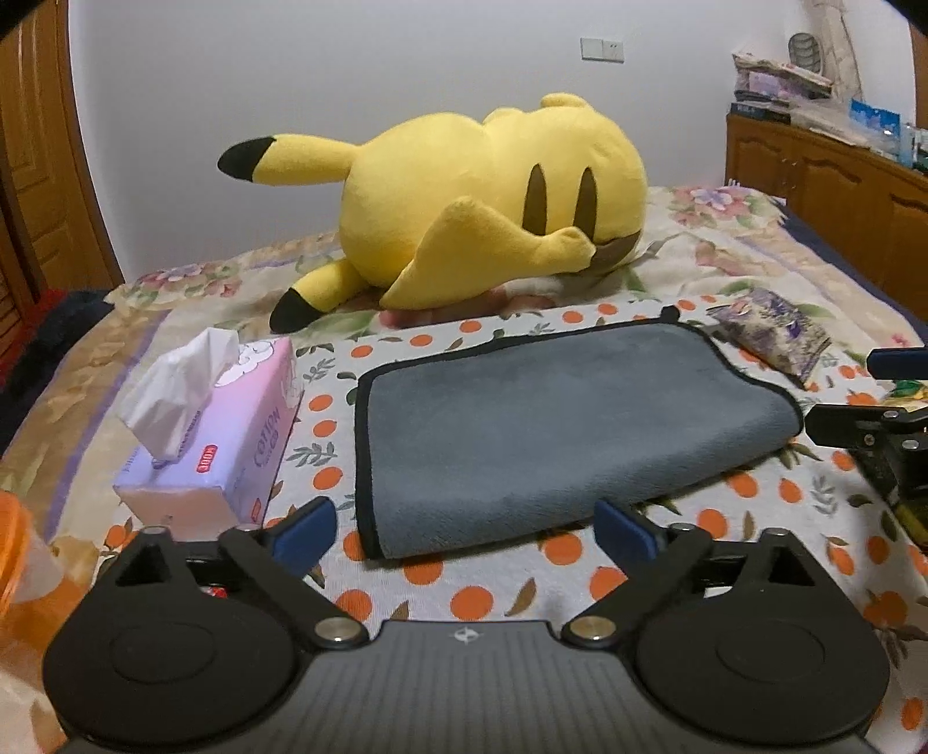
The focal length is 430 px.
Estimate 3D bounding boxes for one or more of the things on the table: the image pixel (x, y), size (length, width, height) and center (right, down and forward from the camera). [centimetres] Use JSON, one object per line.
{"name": "gray cloth", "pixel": [504, 439], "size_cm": [28.8, 17.6, 2.7], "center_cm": [7.4, 1.7, 28.5]}

